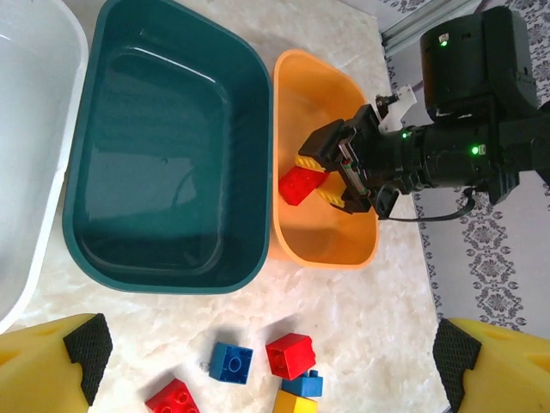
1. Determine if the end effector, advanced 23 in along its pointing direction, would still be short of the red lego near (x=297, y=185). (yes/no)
No.
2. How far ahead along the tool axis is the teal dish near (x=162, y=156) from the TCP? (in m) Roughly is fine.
0.25 m.
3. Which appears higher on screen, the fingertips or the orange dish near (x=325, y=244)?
The orange dish near (x=325, y=244).
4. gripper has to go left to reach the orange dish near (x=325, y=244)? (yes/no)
No.
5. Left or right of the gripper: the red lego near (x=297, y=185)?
Right.
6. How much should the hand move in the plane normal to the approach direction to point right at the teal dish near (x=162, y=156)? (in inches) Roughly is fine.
Left: 4 in, then down: 1 in.
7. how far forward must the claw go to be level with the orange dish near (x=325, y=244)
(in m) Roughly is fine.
0.31 m.
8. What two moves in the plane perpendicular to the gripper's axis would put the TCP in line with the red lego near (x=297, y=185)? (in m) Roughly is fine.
Right: 0.03 m, then down: 0.07 m.
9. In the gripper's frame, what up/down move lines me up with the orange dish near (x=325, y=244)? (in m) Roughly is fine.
Down: 0.16 m.
